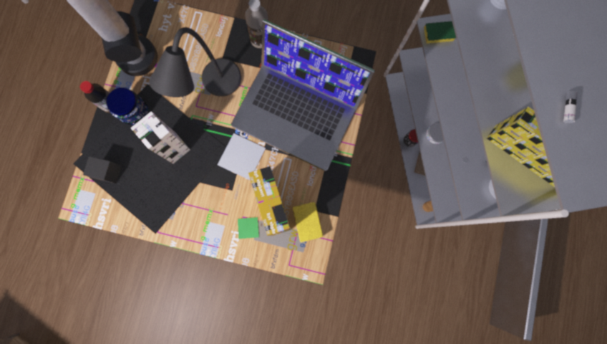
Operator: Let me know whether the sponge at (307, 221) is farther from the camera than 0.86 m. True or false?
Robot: True.
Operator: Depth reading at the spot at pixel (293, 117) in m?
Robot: 1.20 m.
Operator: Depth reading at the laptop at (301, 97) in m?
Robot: 1.21 m.
